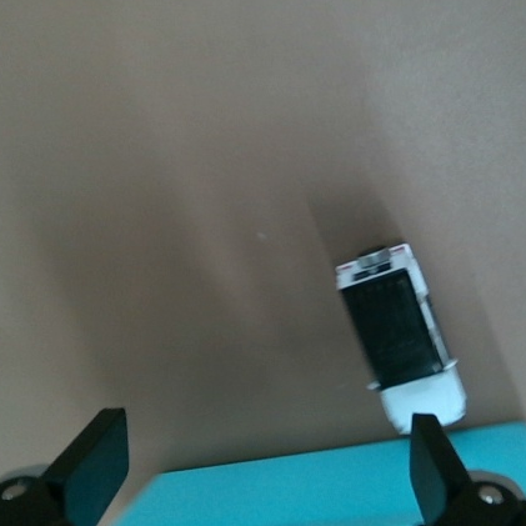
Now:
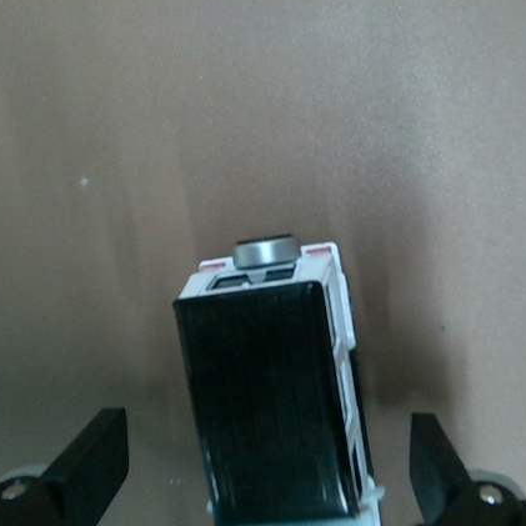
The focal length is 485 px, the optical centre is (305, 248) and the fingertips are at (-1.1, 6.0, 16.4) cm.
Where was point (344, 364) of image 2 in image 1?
[424, 303]
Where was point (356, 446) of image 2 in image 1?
[438, 341]
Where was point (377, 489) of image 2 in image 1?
[454, 359]
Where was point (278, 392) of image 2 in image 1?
[397, 318]
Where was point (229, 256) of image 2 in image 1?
[353, 261]
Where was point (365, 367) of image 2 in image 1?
[435, 302]
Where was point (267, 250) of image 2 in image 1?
[375, 257]
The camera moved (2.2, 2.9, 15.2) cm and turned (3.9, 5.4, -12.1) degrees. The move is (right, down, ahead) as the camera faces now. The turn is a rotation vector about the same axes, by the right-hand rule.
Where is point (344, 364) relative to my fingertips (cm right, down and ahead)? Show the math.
Same point in image 1: (424, 303)
Lens distortion: small
Without the rotation = (424, 303) rotated by (-3.9, -5.4, 12.1) degrees = (360, 354)
Disparity in x = 360 - 344 = 16 px
Pixels from centre = 360 - 305 = 55 px
Depth = (focal length · move right - pixels from centre · move ahead) / disparity = (485 · 2.2 - 55 · 15.2) / 16 = (1067 - 836) / 16 = 231 / 16 = 14.4 cm
Right of the camera = (x - centre x) · depth / focal length = (344 - 305) · 14.4 / 485 = 1.2 cm
Down from the camera = (y - centre y) · depth / focal length = (364 - 248) · 14.4 / 485 = 3.4 cm
Offset = (right, down, depth) - fingertips = (1.2, 3.4, 14.4) - (-1.1, 6.0, 16.4) = (2.3, -2.6, -2.0) cm
Between the fingers? no
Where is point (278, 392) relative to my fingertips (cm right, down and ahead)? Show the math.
Same point in image 1: (397, 318)
Lens distortion: small
Without the rotation = (397, 318) rotated by (-3.9, -5.4, 12.1) degrees = (331, 364)
Disparity in x = 331 - 278 = 53 px
Pixels from centre = 331 - 305 = 26 px
Depth = (focal length · move right - pixels from centre · move ahead) / disparity = (485 · 2.2 - 26 · 15.2) / 53 = (1067 - 395.2) / 53 = 671.8 / 53 = 12.7 cm
Right of the camera = (x - centre x) · depth / focal length = (278 - 305) · 12.7 / 485 = -0.7 cm
Down from the camera = (y - centre y) · depth / focal length = (392 - 248) · 12.7 / 485 = 3.8 cm
Offset = (right, down, depth) - fingertips = (-0.7, 3.8, 12.7) - (-1.1, 6.0, 16.4) = (0.4, -2.2, -3.7) cm
Between the fingers? no
